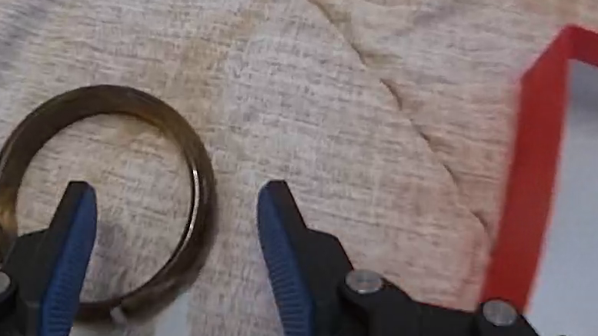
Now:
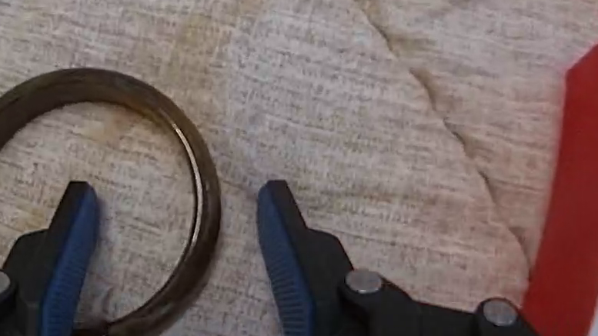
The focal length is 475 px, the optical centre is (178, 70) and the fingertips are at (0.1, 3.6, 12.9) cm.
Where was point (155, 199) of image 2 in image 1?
[161, 190]
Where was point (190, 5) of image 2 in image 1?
[192, 31]
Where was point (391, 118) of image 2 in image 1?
[366, 116]
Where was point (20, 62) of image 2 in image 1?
[48, 82]
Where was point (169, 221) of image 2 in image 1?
[174, 210]
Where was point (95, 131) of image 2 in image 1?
[111, 136]
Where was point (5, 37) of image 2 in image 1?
[34, 62]
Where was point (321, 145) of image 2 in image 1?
[308, 137]
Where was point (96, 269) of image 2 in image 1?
[111, 254]
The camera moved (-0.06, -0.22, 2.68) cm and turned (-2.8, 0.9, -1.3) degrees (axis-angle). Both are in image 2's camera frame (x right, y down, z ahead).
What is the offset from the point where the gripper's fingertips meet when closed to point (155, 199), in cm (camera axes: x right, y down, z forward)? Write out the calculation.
Same point in image 1: (161, 190)
Lens distortion: small
Corrected for the turn = (161, 190) rotated by (2.8, -0.9, 1.3) degrees = (151, 165)
Shift in y = 165 - 199 = -34 px
Pixels from centre = 165 - 70 = 95 px
Depth = (focal length · move down - pixels from centre · move ahead) / shift = (475 · (-0.22) - 95 · 2.68) / (-34) = (-104.5 - 254.6) / (-34) = -359.1 / (-34) = 10.6 cm
Right of the camera = (x - centre x) · depth / focal length = (155 - 178) · 10.6 / 475 = -0.5 cm
Down from the camera = (y - centre y) · depth / focal length = (199 - 70) · 10.6 / 475 = 2.9 cm
Offset = (right, down, depth) - fingertips = (-0.5, 2.9, 10.6) - (0.1, 3.6, 12.9) = (-0.6, -0.7, -2.3) cm
Would closing now pinch that exact spot? maybe
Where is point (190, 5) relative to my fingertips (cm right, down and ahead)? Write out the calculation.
Same point in image 1: (192, 31)
Lens distortion: small
Corrected for the turn = (192, 31) rotated by (2.8, -0.9, 1.3) degrees = (186, 8)
Shift in x = 186 - 190 = -4 px, too small to triangulate
Estimated depth ≈ 13.7 cm
Right of the camera = (x - centre x) · depth / focal length = (190 - 178) · 13.7 / 475 = 0.3 cm
Down from the camera = (y - centre y) · depth / focal length = (5 - 70) · 13.7 / 475 = -1.9 cm
Offset = (right, down, depth) - fingertips = (0.3, -1.9, 13.7) - (0.1, 3.6, 12.9) = (0.2, -5.5, 0.8) cm
Would closing now pinch that exact spot? no
